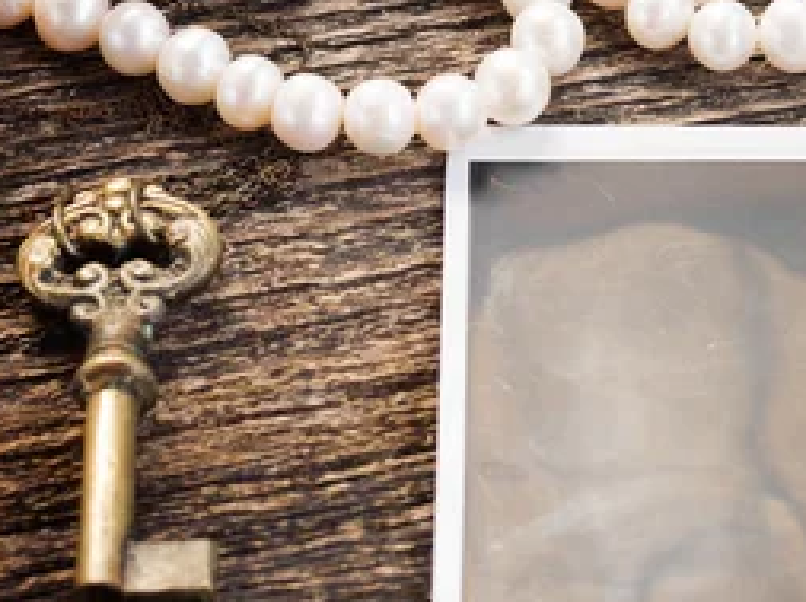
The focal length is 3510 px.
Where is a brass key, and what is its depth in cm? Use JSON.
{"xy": [116, 377], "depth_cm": 38.4}
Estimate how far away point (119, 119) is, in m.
0.41
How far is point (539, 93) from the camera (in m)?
0.41
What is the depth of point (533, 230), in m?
0.40
